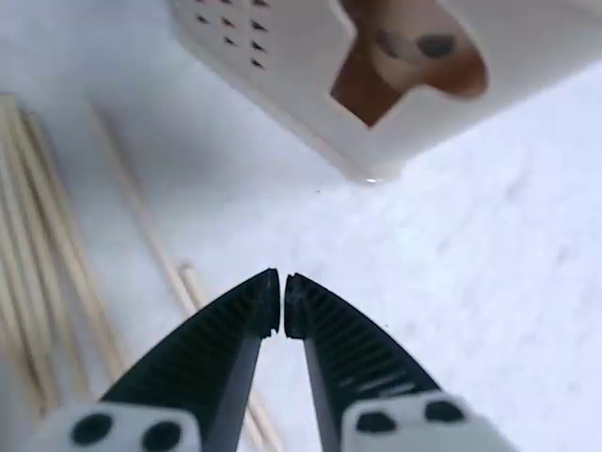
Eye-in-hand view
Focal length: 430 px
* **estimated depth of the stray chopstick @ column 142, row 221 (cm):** 21
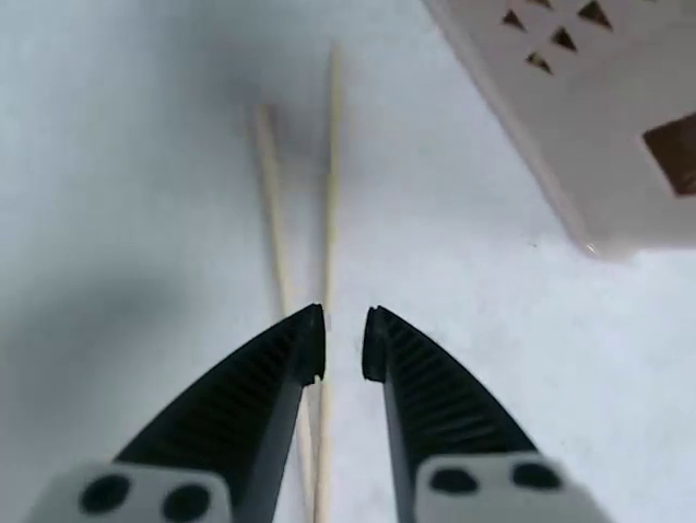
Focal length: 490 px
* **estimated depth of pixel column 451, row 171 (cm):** 20
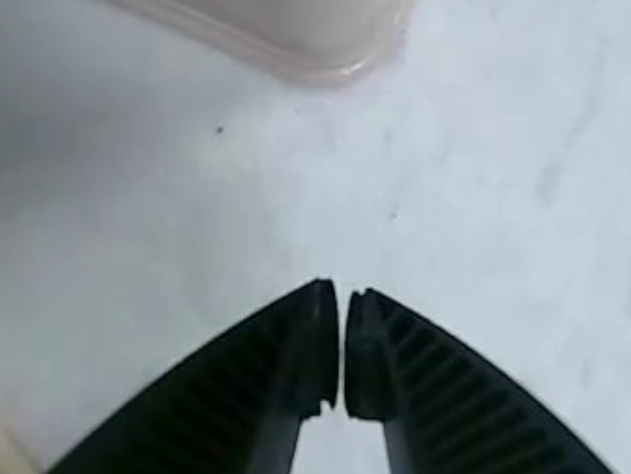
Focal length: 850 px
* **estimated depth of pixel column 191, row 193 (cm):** 19
